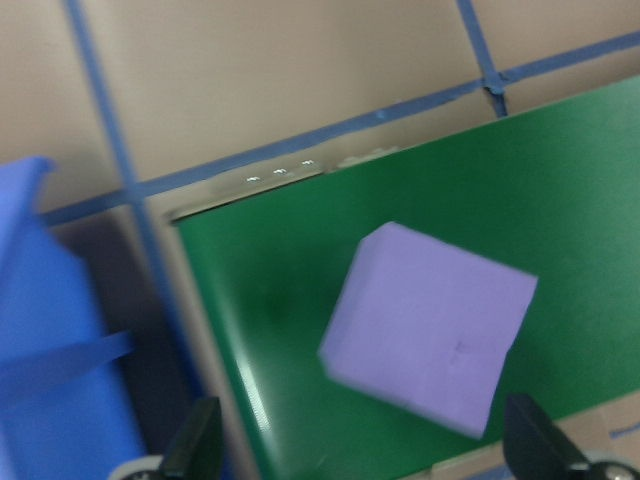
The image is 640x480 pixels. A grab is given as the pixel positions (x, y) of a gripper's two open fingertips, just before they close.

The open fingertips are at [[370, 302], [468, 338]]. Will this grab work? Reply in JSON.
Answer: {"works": false, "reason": "too_narrow"}

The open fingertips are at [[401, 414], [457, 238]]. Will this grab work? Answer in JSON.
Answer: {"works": true}

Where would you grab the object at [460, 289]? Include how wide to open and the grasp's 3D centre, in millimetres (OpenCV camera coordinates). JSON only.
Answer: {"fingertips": [[328, 285], [509, 355]], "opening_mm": 90, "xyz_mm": [44, 37, 214]}

